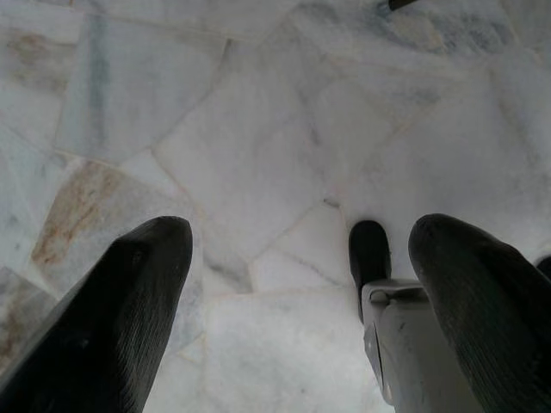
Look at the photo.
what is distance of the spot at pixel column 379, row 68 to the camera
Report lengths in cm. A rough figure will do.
66 centimeters
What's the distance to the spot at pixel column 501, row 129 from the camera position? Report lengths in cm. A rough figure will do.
63 centimeters
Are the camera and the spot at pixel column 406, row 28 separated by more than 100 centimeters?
no
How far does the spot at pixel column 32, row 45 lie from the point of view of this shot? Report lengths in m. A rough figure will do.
0.82 meters
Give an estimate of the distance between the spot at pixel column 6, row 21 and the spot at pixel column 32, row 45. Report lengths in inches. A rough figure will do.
4 inches
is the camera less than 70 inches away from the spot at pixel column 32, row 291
yes
